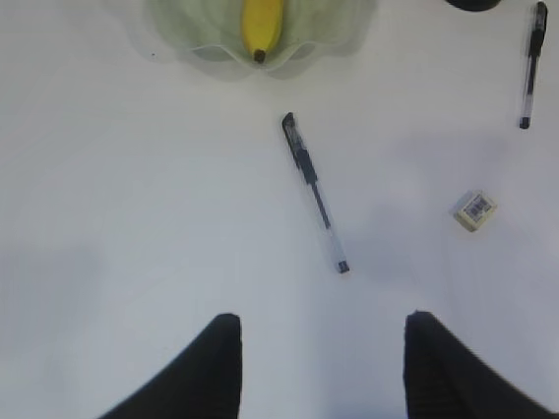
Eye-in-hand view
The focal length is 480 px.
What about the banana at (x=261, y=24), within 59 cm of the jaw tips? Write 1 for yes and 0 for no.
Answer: 1
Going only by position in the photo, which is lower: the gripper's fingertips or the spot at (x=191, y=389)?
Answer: the spot at (x=191, y=389)
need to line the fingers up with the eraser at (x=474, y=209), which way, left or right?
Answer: right
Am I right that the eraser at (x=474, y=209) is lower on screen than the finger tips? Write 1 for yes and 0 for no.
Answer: 0
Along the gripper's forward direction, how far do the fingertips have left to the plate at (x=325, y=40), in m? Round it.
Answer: around 0.40 m
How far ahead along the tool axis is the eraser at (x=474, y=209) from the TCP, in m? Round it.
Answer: around 0.30 m
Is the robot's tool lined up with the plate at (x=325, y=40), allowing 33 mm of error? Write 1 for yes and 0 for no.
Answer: 0
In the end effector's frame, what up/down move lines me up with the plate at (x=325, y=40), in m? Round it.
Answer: 0.07 m up
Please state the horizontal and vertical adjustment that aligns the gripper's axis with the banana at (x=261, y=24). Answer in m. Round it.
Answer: 0.05 m left and 0.08 m up
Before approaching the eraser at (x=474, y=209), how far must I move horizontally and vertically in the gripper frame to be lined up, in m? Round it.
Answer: 0.13 m right and 0.07 m down
